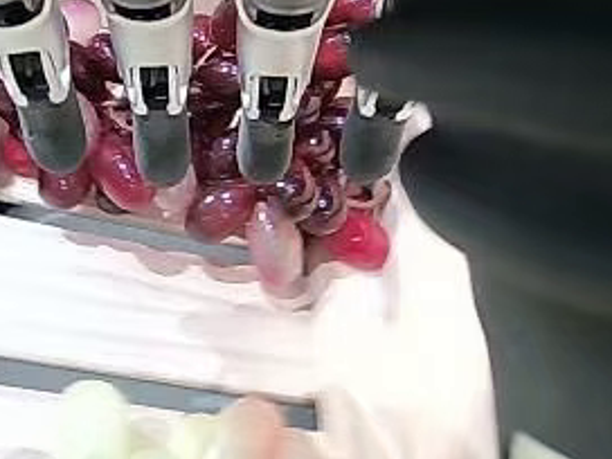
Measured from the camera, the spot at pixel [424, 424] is 232mm away.
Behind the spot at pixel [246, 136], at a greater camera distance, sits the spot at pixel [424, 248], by 94mm.
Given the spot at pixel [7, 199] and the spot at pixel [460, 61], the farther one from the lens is the spot at pixel [7, 199].
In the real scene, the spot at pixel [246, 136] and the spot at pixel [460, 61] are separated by 123mm, point to point.
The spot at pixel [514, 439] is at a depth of 69mm.
